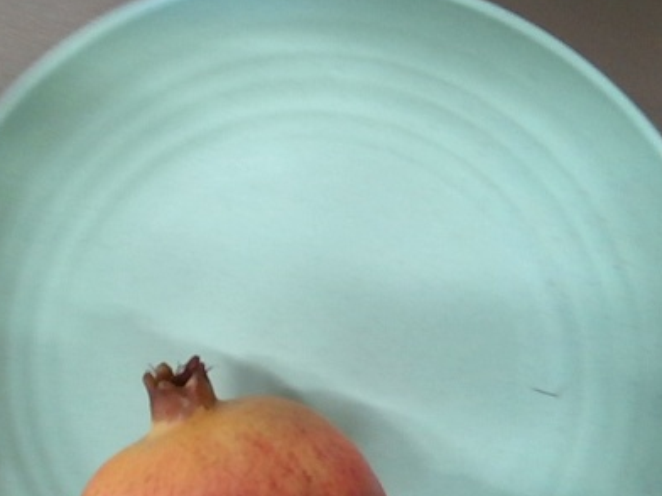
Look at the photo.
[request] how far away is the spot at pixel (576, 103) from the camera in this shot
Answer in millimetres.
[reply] 172
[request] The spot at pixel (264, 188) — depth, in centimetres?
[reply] 19.1
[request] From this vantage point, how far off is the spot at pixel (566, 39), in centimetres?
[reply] 18.8
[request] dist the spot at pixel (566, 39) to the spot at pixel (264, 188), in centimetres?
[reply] 9.3
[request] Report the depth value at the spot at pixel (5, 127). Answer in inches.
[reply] 6.9
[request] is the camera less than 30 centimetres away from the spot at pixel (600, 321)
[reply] yes
